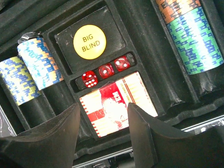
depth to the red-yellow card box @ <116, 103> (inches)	8.2
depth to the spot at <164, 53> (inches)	8.2
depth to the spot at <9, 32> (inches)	7.6
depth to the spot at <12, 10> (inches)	7.1
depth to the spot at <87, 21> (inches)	8.6
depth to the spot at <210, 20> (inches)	6.9
